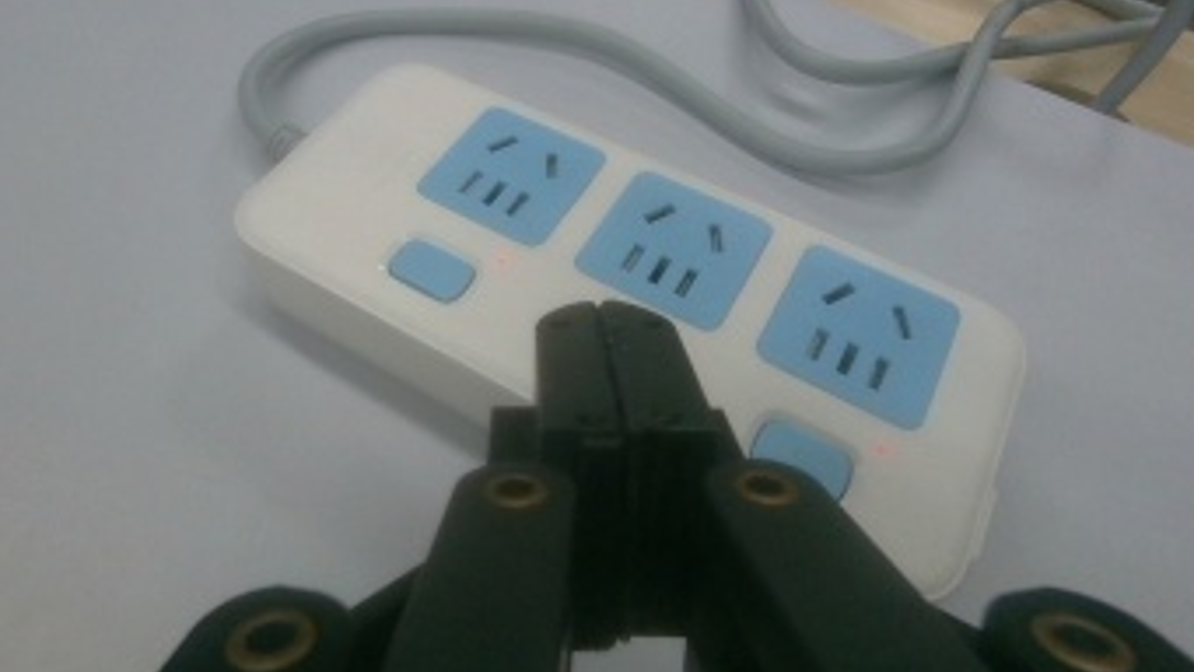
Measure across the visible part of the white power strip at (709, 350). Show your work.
Physical size ≈ 16.5 cm
Opposite edges: (277, 168), (996, 471)
Apparent size = sqrt((996 - 277)^2 + (471 - 168)^2) = 780 px
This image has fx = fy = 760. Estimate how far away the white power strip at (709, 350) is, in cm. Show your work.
Depth = focal length * physical size / apparent size = 760 * 16.5 / 780 = 16.1 cm
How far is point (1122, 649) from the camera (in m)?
0.054
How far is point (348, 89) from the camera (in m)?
0.239
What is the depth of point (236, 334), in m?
0.190
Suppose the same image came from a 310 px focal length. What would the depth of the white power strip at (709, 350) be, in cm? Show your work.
Depth = focal length * physical size / apparent size = 310 * 16.5 / 780 = 6.6 cm
